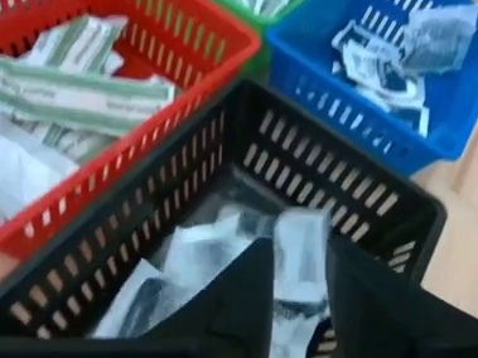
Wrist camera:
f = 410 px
[request] If the robot turned its wrist camera as little as possible so that the black bin located at (363, 197) ended up dead centre, would it turn left or right?
[reply] right
[request] Where would you grab the black bin located at (363, 197), its left or right side, to pull it in toward the middle of the image?
[reply] left
